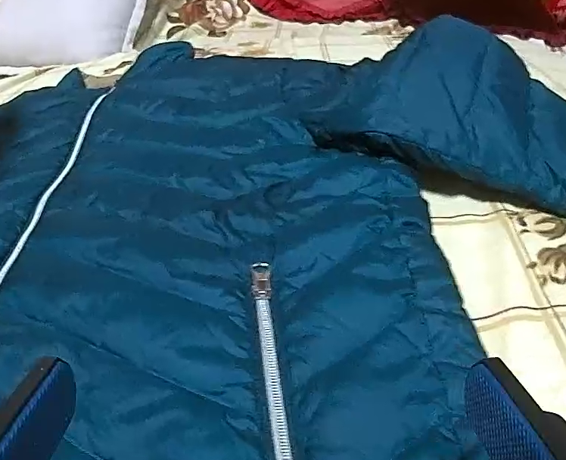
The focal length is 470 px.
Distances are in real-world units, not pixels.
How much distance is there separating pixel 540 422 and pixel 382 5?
1.058 meters

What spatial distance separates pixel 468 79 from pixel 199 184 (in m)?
0.221

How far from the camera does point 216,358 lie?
0.203 meters

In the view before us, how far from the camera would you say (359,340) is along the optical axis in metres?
0.203

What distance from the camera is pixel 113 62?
2.403 feet

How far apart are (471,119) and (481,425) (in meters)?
0.265

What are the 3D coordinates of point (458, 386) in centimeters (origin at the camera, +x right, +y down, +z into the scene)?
(7.4, 6.5, 17.8)

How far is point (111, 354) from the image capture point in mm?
206

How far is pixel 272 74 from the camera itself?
18.75 inches

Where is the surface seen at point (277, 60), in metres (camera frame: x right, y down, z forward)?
(-0.005, -0.194, 0.513)

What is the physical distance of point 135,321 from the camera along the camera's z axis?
0.222m

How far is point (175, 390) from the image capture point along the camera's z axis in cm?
18.8

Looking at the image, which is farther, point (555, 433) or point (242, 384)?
point (242, 384)

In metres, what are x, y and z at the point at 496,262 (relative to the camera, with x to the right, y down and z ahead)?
(0.132, 0.020, 0.268)

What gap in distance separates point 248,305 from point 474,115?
0.710 feet

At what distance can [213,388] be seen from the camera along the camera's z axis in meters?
0.190

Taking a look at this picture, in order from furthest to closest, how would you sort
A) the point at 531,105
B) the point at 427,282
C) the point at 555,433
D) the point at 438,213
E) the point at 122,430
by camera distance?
the point at 531,105, the point at 438,213, the point at 427,282, the point at 122,430, the point at 555,433

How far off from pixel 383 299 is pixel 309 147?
0.582 ft

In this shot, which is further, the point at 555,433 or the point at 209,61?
the point at 209,61

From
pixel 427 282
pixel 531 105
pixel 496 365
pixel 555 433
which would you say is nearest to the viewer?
pixel 555 433

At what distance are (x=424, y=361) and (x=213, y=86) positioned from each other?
1.212ft

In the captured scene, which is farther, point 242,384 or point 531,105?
point 531,105

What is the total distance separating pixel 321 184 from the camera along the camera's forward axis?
31.1cm
